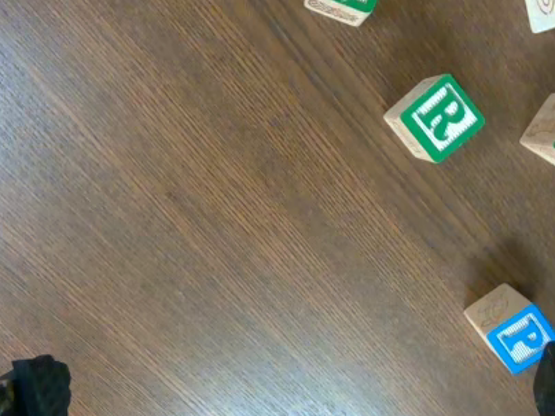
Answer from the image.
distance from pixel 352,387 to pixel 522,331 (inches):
4.0
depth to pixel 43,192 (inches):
9.6
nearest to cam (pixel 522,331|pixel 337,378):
pixel 522,331
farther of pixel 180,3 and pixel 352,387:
pixel 352,387
